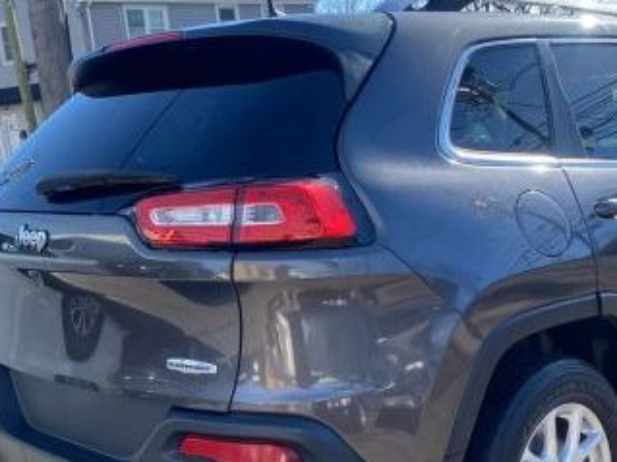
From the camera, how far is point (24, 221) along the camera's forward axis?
2.86 metres

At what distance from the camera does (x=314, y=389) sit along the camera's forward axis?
222 cm

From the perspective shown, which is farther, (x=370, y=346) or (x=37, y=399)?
(x=37, y=399)

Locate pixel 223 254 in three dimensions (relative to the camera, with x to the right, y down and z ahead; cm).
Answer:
(-21, 6, 228)

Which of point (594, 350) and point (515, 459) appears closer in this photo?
point (515, 459)

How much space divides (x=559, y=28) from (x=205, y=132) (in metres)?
1.39

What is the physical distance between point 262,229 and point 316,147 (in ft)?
0.88

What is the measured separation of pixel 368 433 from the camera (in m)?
2.26

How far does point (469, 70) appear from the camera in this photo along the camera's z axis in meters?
2.76

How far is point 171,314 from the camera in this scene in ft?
7.85

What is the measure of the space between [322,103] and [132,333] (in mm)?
794

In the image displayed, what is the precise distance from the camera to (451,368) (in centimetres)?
237

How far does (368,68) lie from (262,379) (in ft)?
2.96

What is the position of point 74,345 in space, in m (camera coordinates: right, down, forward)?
(-0.66, 0.33, 2.69)

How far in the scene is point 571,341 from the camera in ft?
9.70

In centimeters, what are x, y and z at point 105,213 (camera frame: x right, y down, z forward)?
(-54, -4, 255)

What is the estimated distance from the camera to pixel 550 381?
264cm

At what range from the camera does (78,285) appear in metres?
2.62

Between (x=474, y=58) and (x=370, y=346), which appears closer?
(x=370, y=346)

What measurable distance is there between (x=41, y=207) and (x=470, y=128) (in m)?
1.29

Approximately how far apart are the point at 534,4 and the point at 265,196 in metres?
1.49
